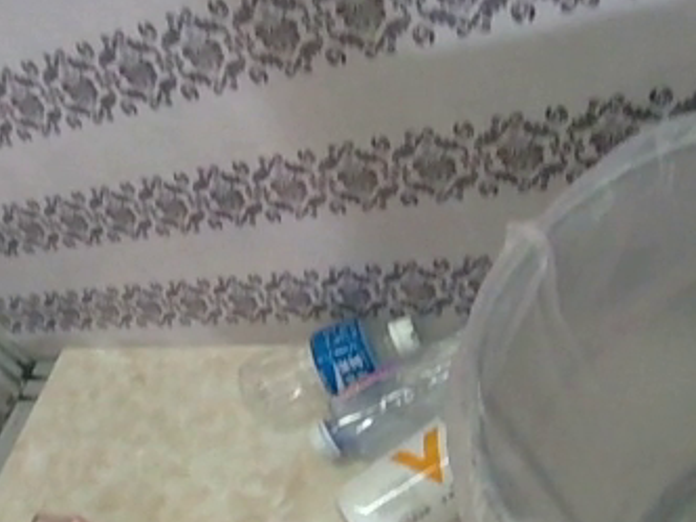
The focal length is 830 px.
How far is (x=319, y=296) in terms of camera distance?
758 millimetres

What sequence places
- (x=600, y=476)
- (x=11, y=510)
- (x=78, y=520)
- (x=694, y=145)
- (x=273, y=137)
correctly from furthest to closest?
1. (x=11, y=510)
2. (x=78, y=520)
3. (x=273, y=137)
4. (x=600, y=476)
5. (x=694, y=145)

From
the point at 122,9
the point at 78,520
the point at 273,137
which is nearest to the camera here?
the point at 122,9

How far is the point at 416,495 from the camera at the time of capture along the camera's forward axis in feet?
1.968

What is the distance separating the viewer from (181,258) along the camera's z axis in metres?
0.766

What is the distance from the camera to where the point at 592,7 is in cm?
47.8

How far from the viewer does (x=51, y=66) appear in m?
0.606

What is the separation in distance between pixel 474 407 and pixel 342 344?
364 mm

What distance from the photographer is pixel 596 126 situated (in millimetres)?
542

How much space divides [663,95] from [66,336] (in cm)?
70.5

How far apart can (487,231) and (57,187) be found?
37.7 centimetres

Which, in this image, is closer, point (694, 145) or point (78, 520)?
point (694, 145)

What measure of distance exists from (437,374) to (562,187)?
0.192 meters

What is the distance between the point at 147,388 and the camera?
0.873 meters

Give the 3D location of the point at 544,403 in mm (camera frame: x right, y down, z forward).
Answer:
(96, 71, 423)

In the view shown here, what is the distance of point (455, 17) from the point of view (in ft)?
1.647

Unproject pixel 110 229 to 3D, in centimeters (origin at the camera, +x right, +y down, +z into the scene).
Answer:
(-22.4, -3.0, 75.7)

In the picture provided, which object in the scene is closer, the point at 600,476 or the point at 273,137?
the point at 600,476

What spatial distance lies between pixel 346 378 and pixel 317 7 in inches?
12.72

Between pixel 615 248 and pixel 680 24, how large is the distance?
13.7 centimetres

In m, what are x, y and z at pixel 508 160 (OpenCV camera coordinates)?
(0.106, -0.067, 0.580)

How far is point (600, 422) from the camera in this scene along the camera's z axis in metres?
0.481

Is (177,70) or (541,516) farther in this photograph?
(177,70)
